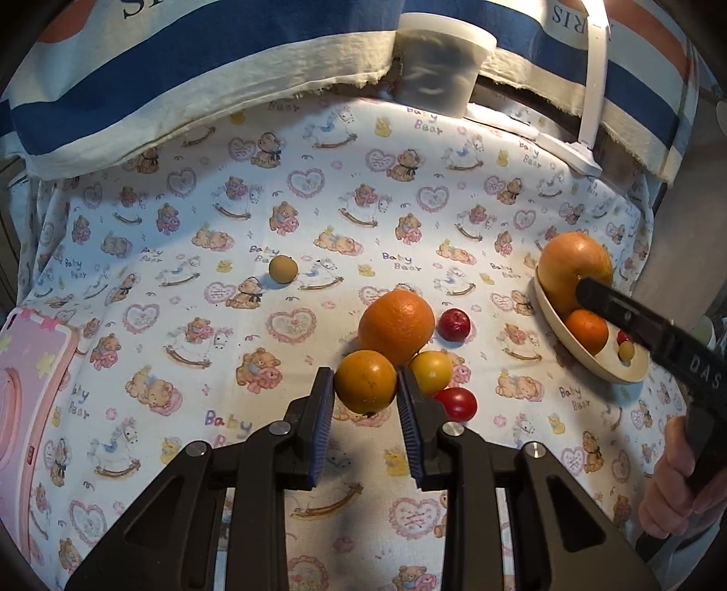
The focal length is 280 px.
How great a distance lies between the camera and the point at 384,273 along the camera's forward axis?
0.844ft

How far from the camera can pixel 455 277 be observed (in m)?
0.27

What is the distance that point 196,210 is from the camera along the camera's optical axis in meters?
0.24

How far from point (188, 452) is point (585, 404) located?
0.28 meters

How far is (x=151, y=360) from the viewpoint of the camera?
0.502ft

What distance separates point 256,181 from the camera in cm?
23.9

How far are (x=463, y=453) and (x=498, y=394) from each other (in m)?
0.14

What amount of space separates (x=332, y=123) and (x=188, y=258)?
185mm

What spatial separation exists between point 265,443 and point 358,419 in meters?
0.09

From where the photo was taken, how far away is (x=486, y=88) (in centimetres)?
27.4

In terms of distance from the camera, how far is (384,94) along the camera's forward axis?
0.23m

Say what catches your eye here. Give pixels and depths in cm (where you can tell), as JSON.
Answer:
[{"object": "small orange fruit", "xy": [365, 381], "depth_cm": 11.1}, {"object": "small red apple", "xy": [453, 324], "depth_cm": 20.1}, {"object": "pink case", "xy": [27, 400]}, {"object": "yellow fruit", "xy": [430, 372], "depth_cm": 16.0}, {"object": "small tan-brown round fruit", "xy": [283, 268], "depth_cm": 21.7}, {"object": "red tomato-like fruit", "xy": [456, 404], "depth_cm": 15.2}]

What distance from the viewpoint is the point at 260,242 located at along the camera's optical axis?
0.26 m

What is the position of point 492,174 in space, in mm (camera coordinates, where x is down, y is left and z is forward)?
(-139, -140, 253)

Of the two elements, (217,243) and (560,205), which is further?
(560,205)

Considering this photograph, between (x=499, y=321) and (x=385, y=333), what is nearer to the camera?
(x=385, y=333)

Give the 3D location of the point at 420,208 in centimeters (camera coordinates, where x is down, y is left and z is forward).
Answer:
(-10.2, -6.3, 28.3)

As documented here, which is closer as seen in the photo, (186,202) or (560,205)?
(186,202)
